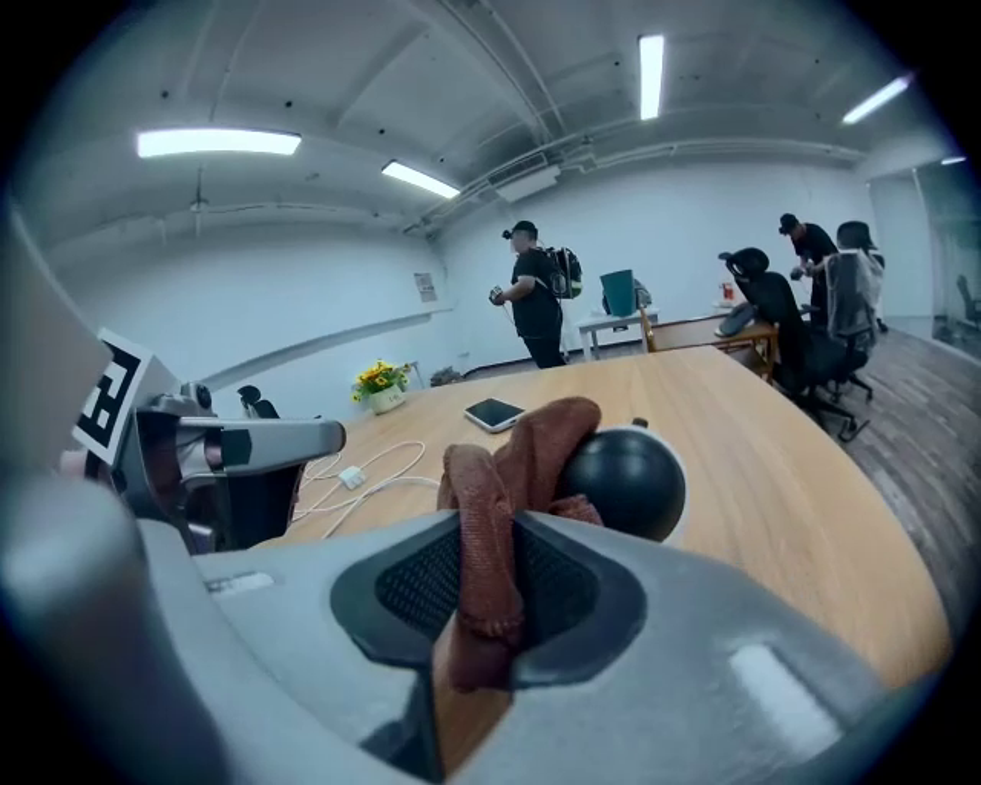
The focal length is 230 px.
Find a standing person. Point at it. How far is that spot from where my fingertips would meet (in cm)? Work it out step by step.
Where the fingertips would meet: pixel (478, 502), depth ≈ 10.7 cm
Standing person: pixel (537, 299), depth ≈ 165.2 cm
Forward = object depth − fingertip depth = 165.2 − 10.7 = 154.5 cm
Right of the fingertips ≈ 34.0 cm
Down from the fingertips ≈ -75.8 cm
Straight-line distance = √(forward² + right² + down²) = √(154.5² + 34.0² + (-75.8)²) = 175.4 cm
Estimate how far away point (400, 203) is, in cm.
290.5
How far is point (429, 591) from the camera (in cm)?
6.8
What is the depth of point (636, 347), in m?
3.021
